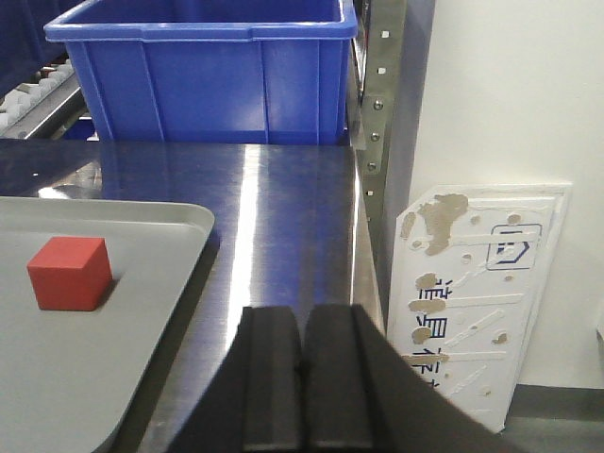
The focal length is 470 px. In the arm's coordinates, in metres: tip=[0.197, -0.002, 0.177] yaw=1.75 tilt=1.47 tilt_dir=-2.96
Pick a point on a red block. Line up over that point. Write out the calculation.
Red block: at (69, 272)
Spot straight below the gripper: (303, 330)
Error right in the picture ~ -0.150 m
Error up in the picture ~ 0.160 m
Picture right, in the arm's axes = (cos(yaw), sin(yaw)) = (cos(1.75), sin(1.75)) = (-0.178, 0.984)
Picture up, in the arm's axes = (-sin(yaw), cos(yaw)) = (-0.984, -0.178)
Move = error right * picture right + error up * picture up = -0.150 * (-0.178, 0.984) + 0.160 * (-0.984, -0.178) = (-0.131, -0.176) m
Goal = tip + move = (0.197, -0.002) + (-0.131, -0.176) = (0.066, -0.178) m
Length of the move = sqrt((-0.131)**2 + (-0.176)**2) = 0.219 m
Lined up before moving (within 0.02 m)? 0.219 >= 0.02, so no
